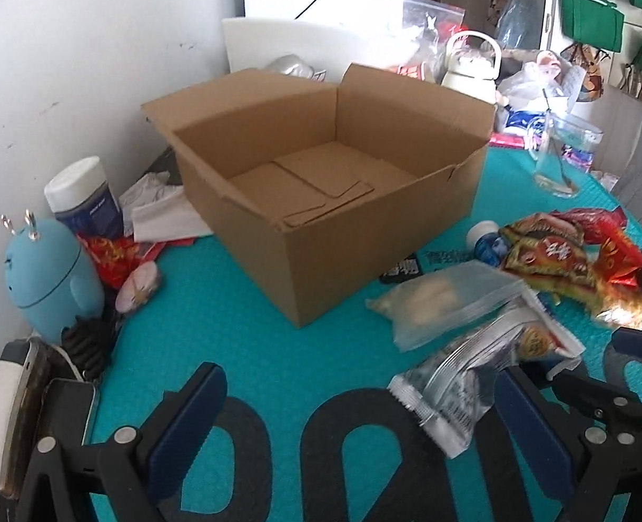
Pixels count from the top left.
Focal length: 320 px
Pixel (283, 472) is how far from the camera? 150 mm
How far back from the lens is pixel (351, 162)? 395 mm
Determine whether pixel (591, 118) is positioned at a distance of less than 3000 mm from the camera. yep
How far back from the lens is pixel (328, 81)? 614 mm
Give me the depth of pixel (516, 509). 113 mm
Guess how far pixel (139, 195) is from the lens. 335 mm
